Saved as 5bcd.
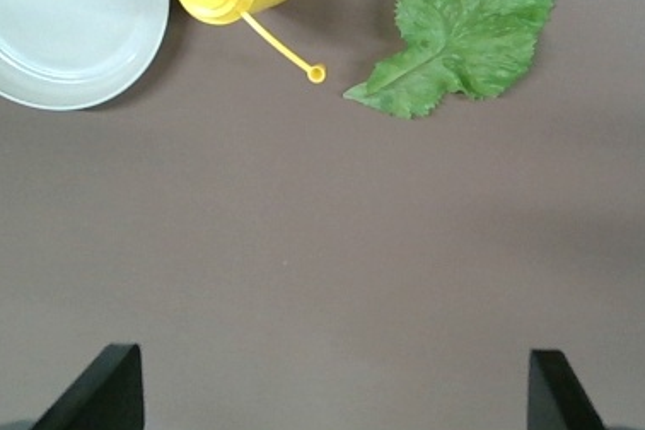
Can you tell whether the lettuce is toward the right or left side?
right
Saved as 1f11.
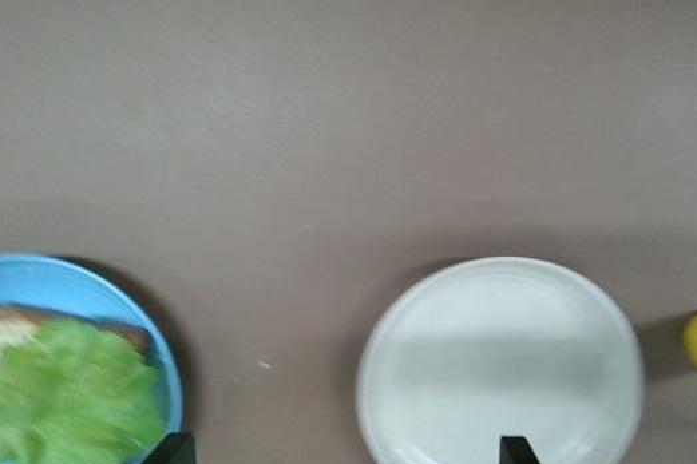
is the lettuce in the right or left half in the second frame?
left
